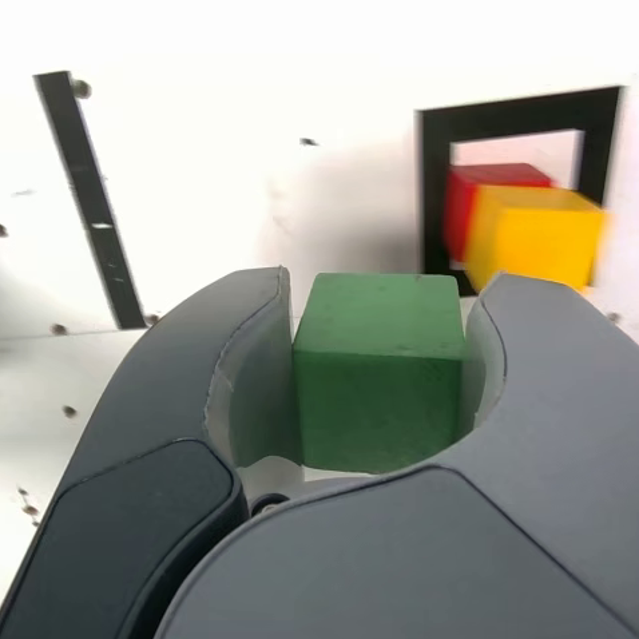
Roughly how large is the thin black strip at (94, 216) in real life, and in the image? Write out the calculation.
True size ≈ 14.8 cm
Opposite edges: (51, 73), (129, 328)
Size in pixels = √((129 - 51)² + (328 - 73)²) = 267 px
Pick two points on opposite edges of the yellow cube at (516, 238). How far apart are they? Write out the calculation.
True size ≈ 5.2 cm
Opposite edges: (469, 237), (597, 242)
Size in pixels = √((597 - 469)² + (242 - 237)²) = 128 px
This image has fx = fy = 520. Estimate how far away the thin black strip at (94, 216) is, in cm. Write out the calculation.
Depth = focal length · true size / size in pixels = 520 · 14.8 / 267 = 28.8 cm
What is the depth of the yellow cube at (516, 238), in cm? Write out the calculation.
Depth = focal length · true size / size in pixels = 520 · 5.2 / 128 = 21.1 cm
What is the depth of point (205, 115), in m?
0.268
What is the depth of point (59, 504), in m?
0.069
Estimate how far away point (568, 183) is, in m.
0.271
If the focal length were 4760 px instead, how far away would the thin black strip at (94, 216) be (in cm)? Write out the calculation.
Depth = focal length · true size / size in pixels = 4760 · 14.8 / 267 = 263.9 cm
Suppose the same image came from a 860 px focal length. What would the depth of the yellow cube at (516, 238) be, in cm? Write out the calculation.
Depth = focal length · true size / size in pixels = 860 · 5.2 / 128 = 34.9 cm
